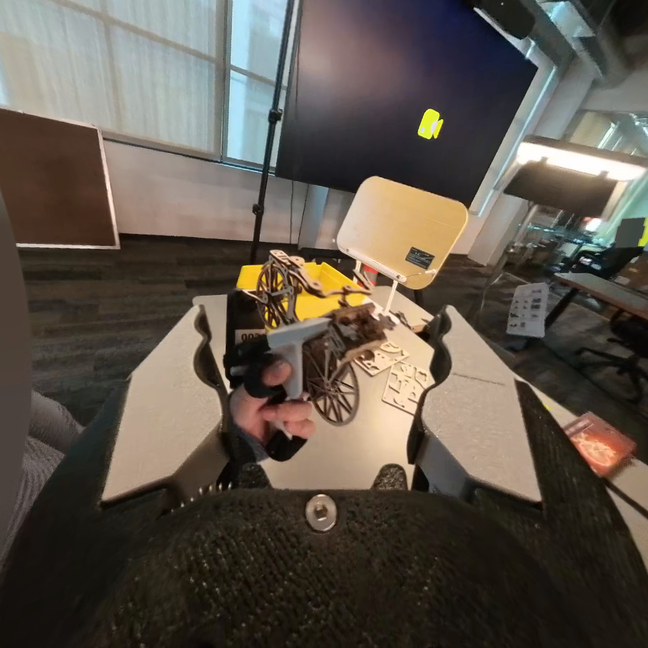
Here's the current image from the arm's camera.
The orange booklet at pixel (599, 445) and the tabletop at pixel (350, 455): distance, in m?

Around 0.557 meters, point to point.

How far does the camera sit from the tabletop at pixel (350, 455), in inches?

17.6 inches, roughly.

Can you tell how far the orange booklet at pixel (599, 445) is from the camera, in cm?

Around 57.6 centimeters.

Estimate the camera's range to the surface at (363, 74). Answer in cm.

About 135.4 centimeters.

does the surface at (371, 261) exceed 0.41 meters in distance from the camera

yes

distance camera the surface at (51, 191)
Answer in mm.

Its depth is about 1949 millimeters.

